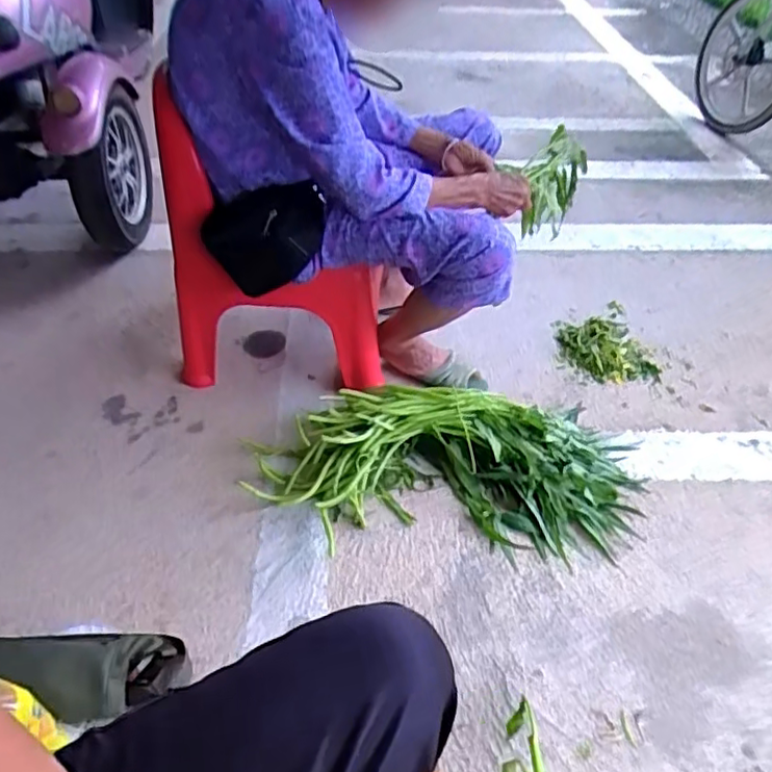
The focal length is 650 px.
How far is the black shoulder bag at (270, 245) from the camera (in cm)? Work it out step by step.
Endpoints: (200, 232), (324, 232)
True span ≈ 20.4 cm
Apparent span = 324 - 200 = 124 px
Depth = focal length × true span / apparent span = 650 × 20.4 / 124 = 106.9 cm
